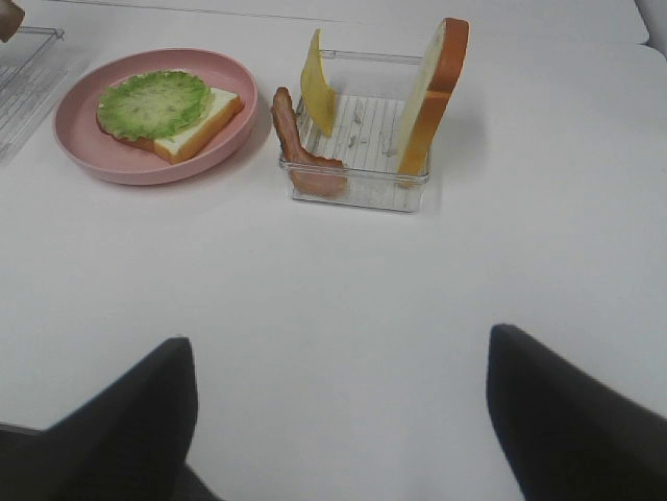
point x=207, y=337 distance from viewpoint = 15.6 in
true distance point x=603, y=429 to point x=207, y=337 = 13.9 in
point x=155, y=373 distance from point x=632, y=484 = 3.1 in
lens-to-point x=5, y=231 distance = 18.4 in
range to point x=632, y=484 = 2.6 in
camera range to point x=494, y=415 = 4.6 in
3D distance between point x=5, y=231 and point x=494, y=415 = 19.0 in
